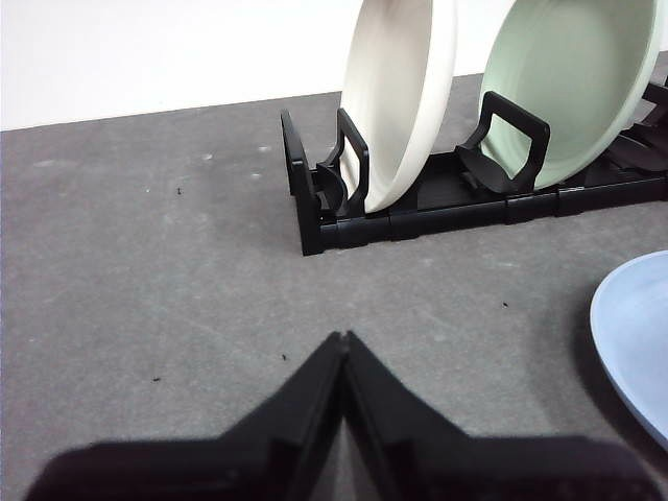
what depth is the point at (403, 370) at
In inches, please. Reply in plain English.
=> The z-distance from the camera to the point at (403, 370) is 10.6 inches.
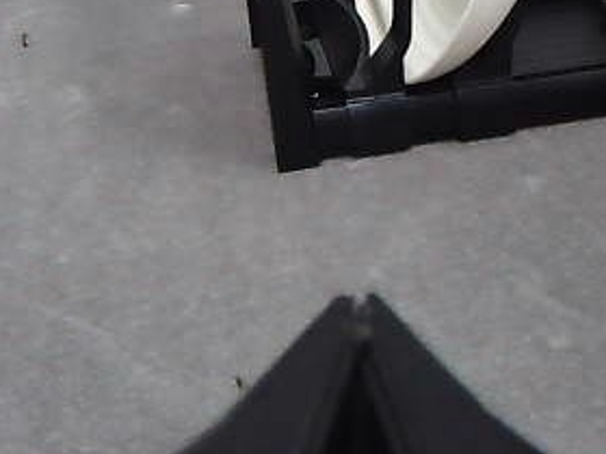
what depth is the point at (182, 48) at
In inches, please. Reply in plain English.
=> The z-distance from the camera to the point at (182, 48) is 18.1 inches.
